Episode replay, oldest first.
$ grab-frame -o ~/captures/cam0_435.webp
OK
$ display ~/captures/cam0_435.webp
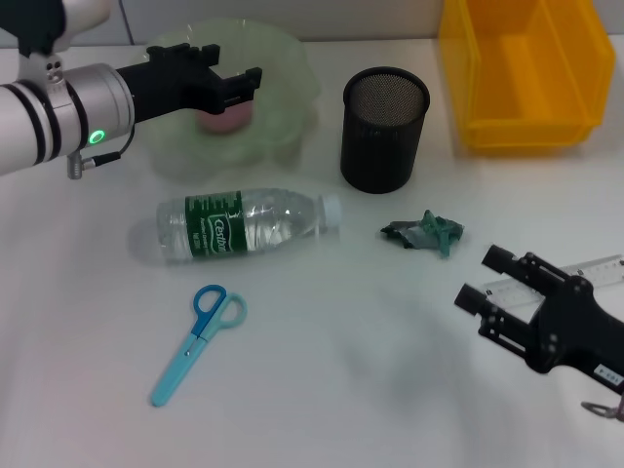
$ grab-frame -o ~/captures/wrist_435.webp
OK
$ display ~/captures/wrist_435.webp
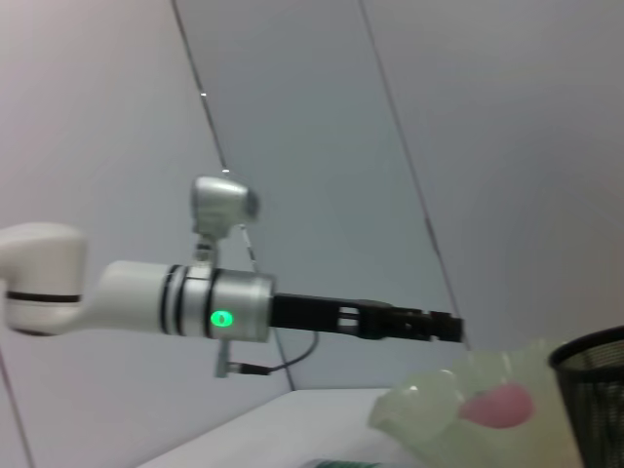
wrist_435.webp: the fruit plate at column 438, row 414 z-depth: 57.4 cm
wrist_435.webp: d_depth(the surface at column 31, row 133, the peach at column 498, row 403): 34.3 cm
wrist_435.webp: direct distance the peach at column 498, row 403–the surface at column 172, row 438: 55.5 cm
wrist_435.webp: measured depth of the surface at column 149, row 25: 98.2 cm
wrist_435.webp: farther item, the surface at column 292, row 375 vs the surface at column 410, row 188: the surface at column 292, row 375
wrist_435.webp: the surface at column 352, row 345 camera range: 86.6 cm
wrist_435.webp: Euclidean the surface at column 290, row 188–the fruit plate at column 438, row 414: 42.9 cm
